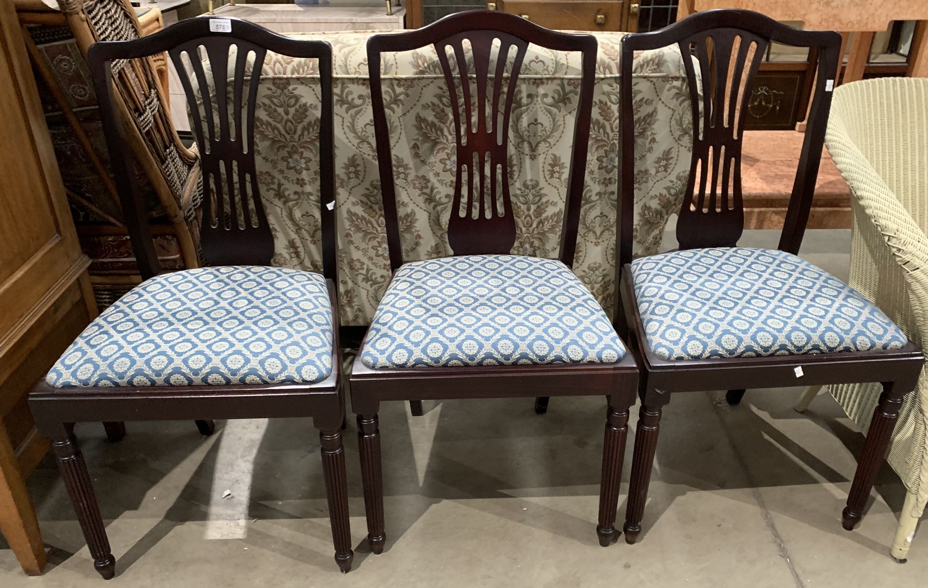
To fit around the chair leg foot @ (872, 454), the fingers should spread 4 cm.
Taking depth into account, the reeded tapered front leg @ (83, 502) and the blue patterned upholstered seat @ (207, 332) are 40 cm apart.
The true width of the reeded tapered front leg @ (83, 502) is 4 cm.
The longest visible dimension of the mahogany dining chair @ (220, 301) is 108 cm.
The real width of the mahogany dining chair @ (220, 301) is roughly 45 cm.
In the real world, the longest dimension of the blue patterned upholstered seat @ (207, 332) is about 52 cm.
